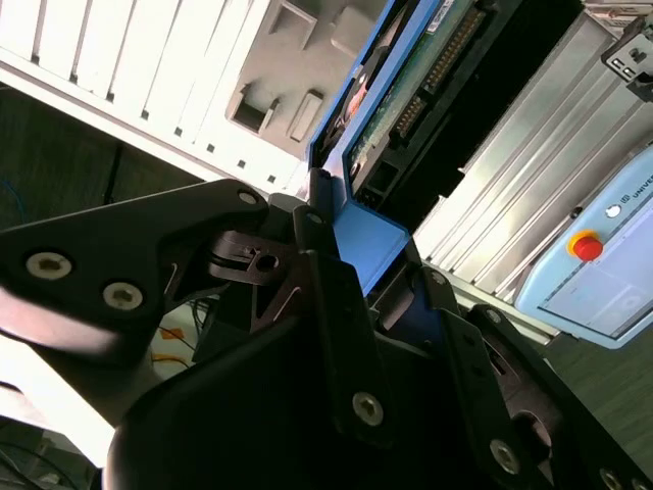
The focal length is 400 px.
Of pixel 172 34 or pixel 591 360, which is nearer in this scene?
pixel 172 34

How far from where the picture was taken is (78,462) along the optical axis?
1.85 metres

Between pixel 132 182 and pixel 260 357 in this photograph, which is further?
pixel 132 182

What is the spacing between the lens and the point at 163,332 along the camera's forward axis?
4.886ft

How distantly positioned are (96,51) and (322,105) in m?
0.24

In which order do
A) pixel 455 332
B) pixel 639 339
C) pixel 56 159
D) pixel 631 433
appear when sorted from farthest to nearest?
pixel 631 433 > pixel 639 339 > pixel 56 159 > pixel 455 332

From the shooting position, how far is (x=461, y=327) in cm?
10.4

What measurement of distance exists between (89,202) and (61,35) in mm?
1157

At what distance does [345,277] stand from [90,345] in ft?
0.17

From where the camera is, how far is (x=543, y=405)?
99 millimetres

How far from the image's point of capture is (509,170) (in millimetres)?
487

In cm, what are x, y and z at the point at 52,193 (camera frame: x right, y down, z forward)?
(-95.9, -17.3, 140.2)

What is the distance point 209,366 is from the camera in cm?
6.8

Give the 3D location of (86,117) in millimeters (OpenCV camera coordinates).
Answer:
(-271, -141, 453)

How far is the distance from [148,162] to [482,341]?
1.43m

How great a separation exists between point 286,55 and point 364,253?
1.126ft

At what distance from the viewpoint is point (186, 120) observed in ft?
1.50

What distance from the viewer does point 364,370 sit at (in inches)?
2.91

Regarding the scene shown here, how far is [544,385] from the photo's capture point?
102 millimetres

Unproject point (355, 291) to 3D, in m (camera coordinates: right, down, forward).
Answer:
(0.007, 0.011, 0.093)

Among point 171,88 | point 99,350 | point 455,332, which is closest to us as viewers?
point 99,350

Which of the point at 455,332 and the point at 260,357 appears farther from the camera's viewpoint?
the point at 455,332

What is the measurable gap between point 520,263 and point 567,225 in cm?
8.9
